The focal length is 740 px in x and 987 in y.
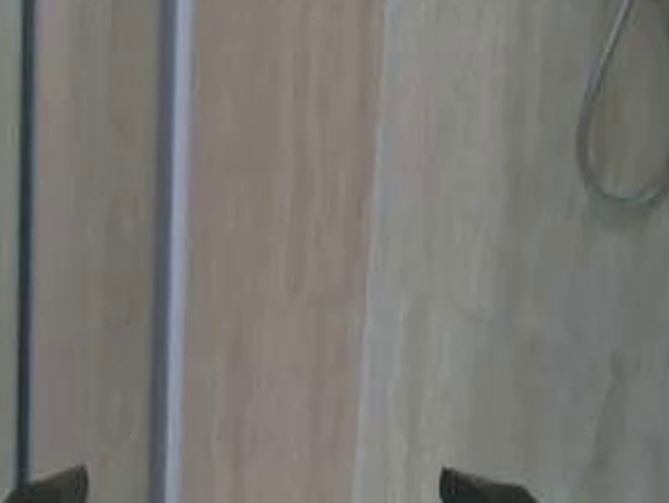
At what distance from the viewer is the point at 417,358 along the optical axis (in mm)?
1200

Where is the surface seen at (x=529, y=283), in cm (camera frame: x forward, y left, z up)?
(108.6, -26.5, -3.2)

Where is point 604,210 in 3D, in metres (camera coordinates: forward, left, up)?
(1.024, -0.344, 0.041)

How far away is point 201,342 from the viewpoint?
991 millimetres

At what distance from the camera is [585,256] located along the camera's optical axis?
1.040 metres

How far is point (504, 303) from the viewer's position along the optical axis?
1.110 m

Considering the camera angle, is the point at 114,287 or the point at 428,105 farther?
the point at 428,105

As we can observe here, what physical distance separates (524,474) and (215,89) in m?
0.592

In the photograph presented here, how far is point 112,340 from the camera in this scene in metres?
0.883

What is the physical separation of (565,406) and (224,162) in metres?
0.524

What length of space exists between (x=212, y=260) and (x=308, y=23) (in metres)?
0.307

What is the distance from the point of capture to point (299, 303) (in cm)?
115.0

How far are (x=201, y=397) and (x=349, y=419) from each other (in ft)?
1.136

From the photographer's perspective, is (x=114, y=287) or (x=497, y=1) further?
(x=497, y=1)

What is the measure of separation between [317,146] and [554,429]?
0.449 m

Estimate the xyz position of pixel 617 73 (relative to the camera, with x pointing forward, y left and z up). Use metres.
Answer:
(1.011, -0.356, 0.171)

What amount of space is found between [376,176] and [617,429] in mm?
453

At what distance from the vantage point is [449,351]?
1.166 metres

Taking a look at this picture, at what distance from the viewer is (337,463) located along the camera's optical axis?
1254 millimetres

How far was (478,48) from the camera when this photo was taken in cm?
112.8
